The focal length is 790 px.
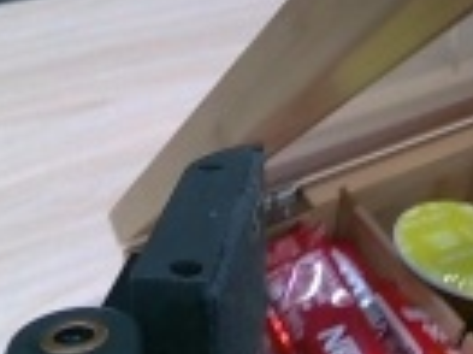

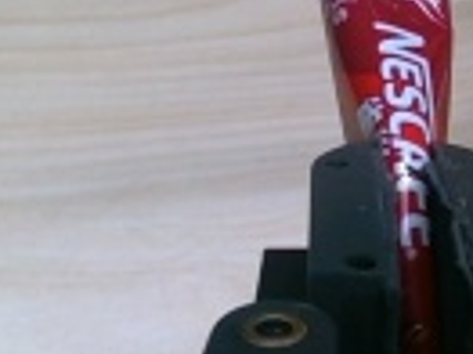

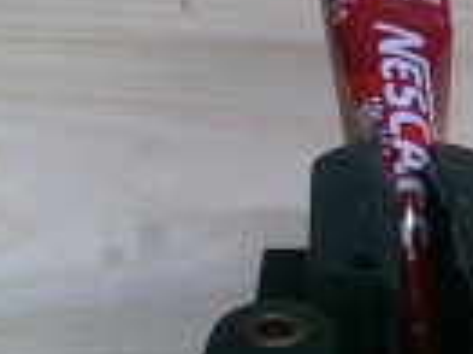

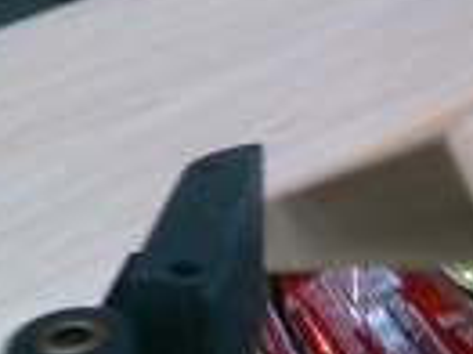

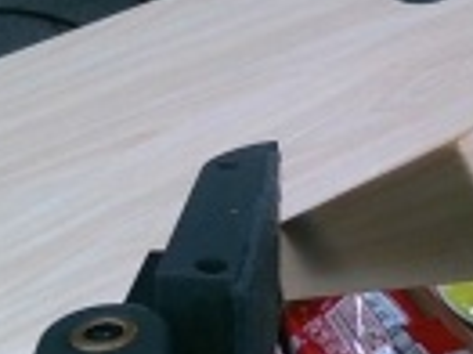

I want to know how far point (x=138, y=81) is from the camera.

~0.476 m

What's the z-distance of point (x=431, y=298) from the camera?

~0.265 m

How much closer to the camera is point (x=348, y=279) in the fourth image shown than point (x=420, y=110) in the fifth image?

0.168 m

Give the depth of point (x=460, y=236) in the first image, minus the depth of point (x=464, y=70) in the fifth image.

-0.183 m

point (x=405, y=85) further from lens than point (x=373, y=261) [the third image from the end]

yes

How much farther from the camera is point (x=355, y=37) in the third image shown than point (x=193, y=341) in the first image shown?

0.024 m

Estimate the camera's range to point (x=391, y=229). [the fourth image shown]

~0.089 m

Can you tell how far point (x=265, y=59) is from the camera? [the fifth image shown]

~0.477 m

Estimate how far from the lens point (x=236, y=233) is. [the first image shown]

~0.085 m

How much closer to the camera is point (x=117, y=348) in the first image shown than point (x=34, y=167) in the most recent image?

0.367 m

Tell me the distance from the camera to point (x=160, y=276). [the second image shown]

~0.227 m

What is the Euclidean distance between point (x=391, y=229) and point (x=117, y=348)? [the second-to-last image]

~0.035 m

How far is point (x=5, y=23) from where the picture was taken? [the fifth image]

~1.607 m

